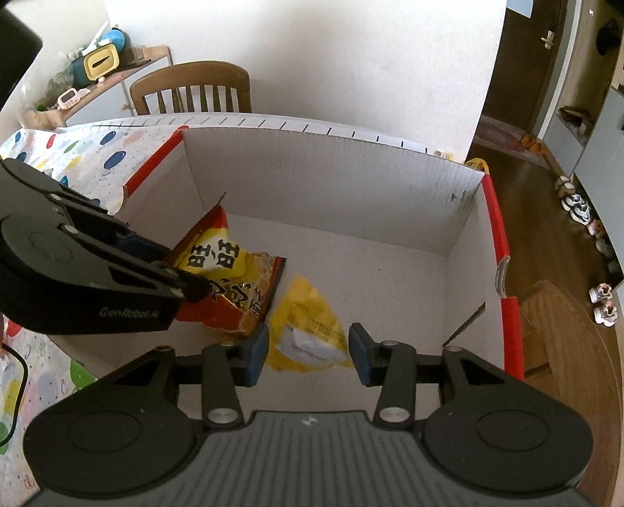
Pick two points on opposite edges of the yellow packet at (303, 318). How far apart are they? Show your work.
Real size ≈ 4.7 cm
Edge pixels: (299, 276), (309, 371)
Size in the image = sqrt((309 - 299)^2 + (371 - 276)^2) = 96 px
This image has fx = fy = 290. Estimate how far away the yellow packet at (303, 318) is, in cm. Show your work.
Depth = focal length * real size / size in the image = 290 * 4.7 / 96 = 14.2 cm
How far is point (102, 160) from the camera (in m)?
0.415
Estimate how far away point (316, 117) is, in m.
1.078
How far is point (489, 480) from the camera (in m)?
0.032
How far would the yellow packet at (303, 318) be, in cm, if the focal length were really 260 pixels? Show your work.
Depth = focal length * real size / size in the image = 260 * 4.7 / 96 = 12.7 cm
